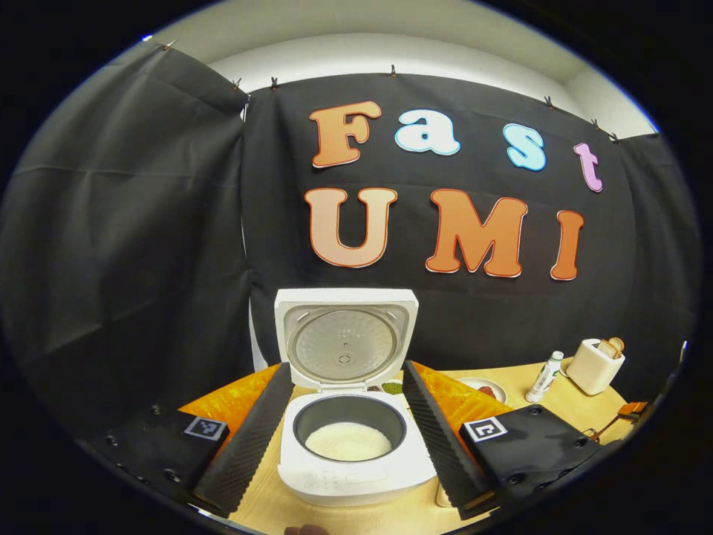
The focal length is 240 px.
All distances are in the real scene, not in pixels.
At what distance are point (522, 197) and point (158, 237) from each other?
3.853 feet

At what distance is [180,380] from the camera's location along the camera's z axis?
514 millimetres

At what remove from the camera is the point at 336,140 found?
0.776 metres

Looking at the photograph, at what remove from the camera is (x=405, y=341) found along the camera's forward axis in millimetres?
413

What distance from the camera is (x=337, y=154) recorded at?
2.576 ft

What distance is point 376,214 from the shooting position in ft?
2.600

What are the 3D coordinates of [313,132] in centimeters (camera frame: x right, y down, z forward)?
(-16.5, -60.6, 78.8)

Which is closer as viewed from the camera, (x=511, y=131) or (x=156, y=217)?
(x=156, y=217)

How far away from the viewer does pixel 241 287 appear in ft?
2.924

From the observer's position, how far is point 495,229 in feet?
2.338

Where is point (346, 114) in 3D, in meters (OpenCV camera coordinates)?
(-0.031, -0.679, 0.751)

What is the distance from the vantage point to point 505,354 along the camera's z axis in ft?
2.530

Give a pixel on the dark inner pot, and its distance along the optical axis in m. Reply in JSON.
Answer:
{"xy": [350, 426], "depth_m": 0.429}

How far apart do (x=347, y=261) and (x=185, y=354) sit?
0.680m

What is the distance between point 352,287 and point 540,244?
0.744 m

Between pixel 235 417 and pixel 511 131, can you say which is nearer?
pixel 235 417

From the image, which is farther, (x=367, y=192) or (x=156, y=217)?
(x=367, y=192)

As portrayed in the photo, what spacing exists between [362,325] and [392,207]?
0.526 metres
